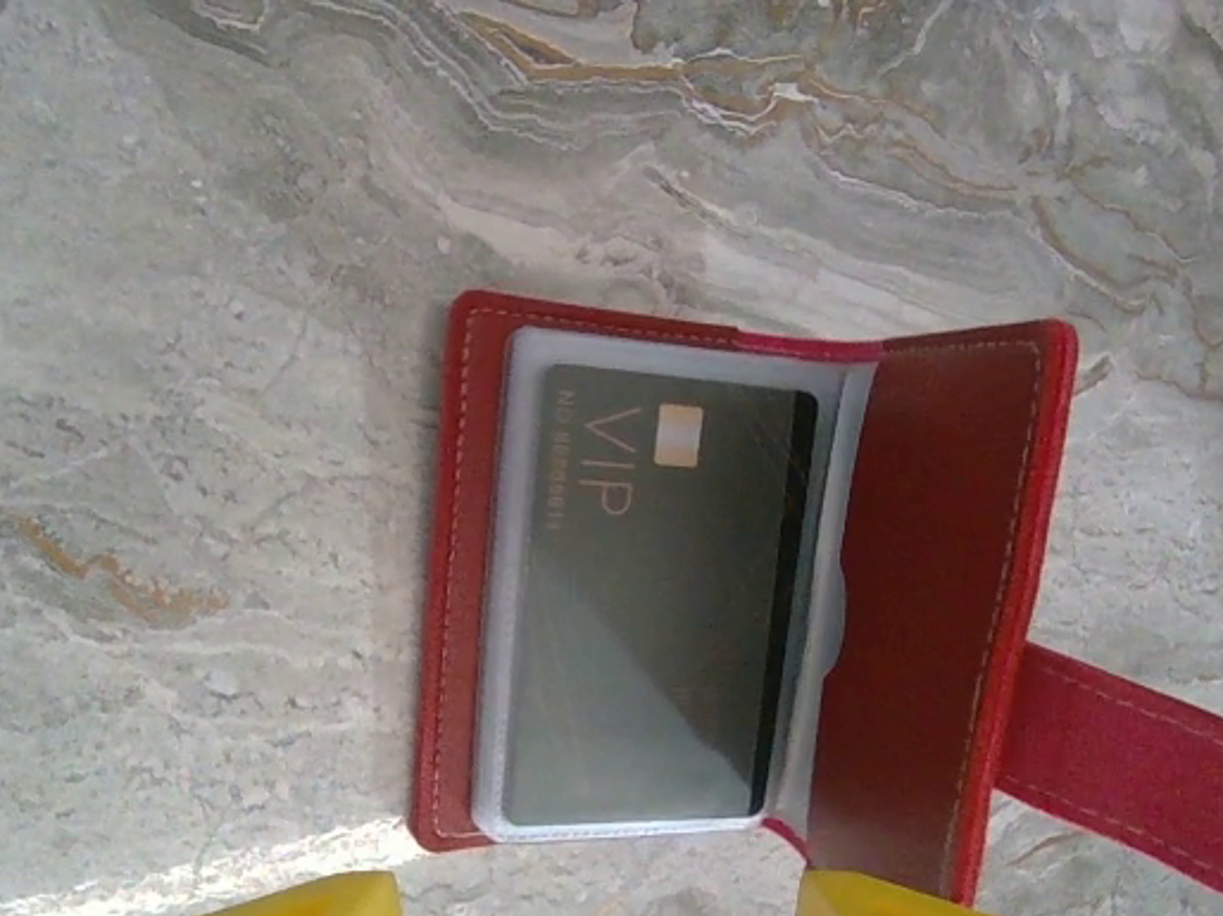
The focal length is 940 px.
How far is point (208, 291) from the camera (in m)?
0.15
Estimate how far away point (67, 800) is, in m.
0.15
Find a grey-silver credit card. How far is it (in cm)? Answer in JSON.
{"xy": [660, 565], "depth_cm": 17.8}
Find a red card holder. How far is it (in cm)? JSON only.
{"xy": [945, 712], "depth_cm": 15.0}
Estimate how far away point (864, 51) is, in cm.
20.0
